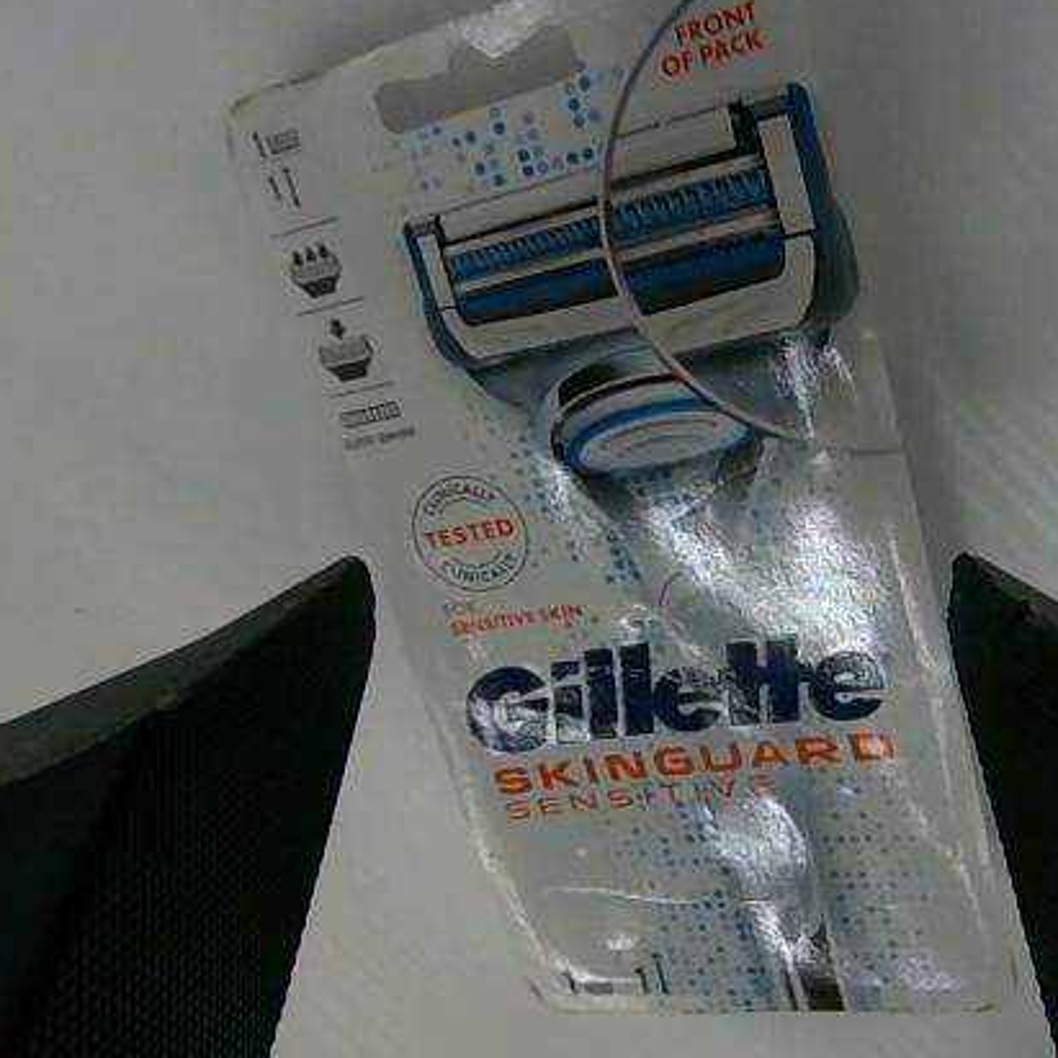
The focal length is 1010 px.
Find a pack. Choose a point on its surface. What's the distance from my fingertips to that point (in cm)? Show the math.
Where the fingertips would meet: pixel (654, 584), depth: about 14.9 cm
Pack: pixel (554, 235), depth: about 16.6 cm
Ahead = object depth - fingertip depth = 16.6 - 14.9 = 1.7 cm
Right of the fingertips: about -1.7 cm
Down from the fingertips: about -5.5 cm
Straight-line distance = sqrt(ahead^2 + right^2 + down^2) = sqrt(1.7^2 + (-1.7)^2 + (-5.5)^2) = 6.0 cm
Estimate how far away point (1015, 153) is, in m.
0.167
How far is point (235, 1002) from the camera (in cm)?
10.1
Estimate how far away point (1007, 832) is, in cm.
12.3
